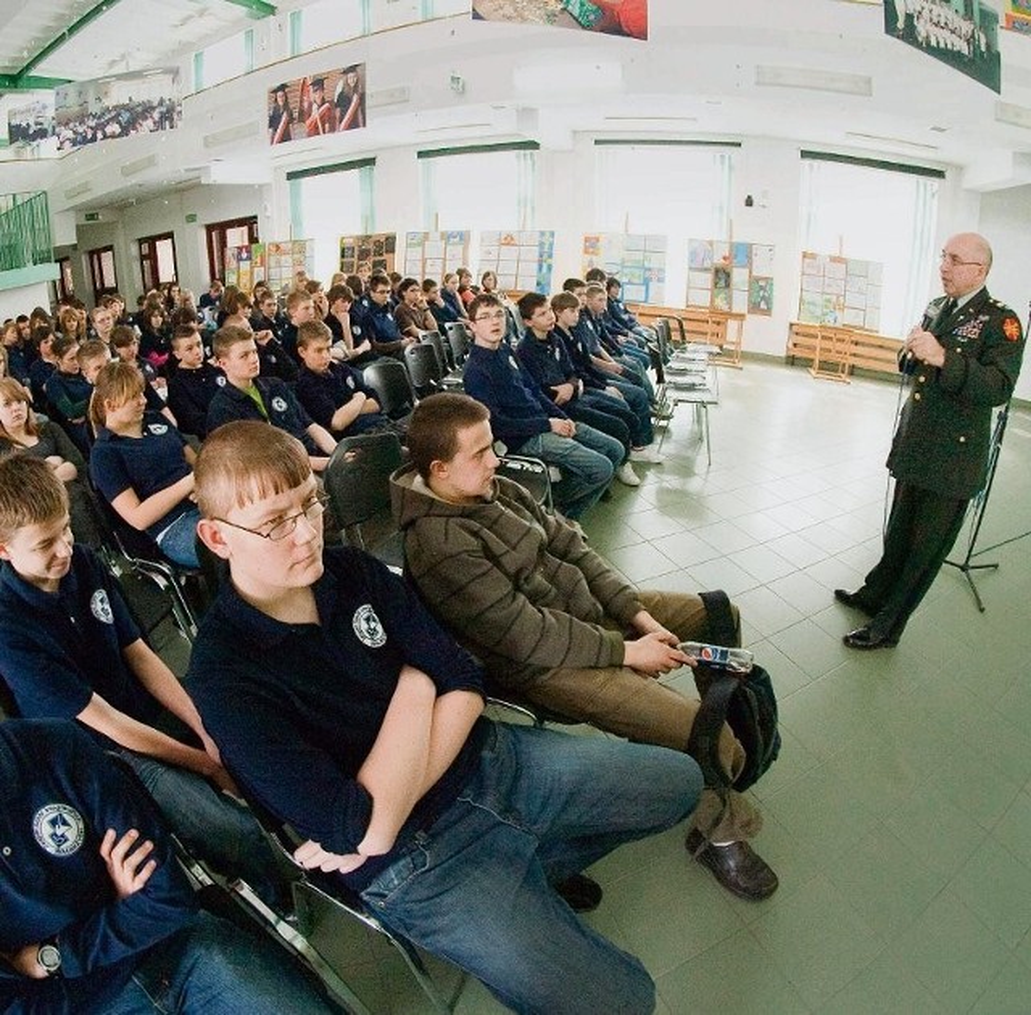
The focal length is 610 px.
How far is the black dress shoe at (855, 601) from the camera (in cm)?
292.2
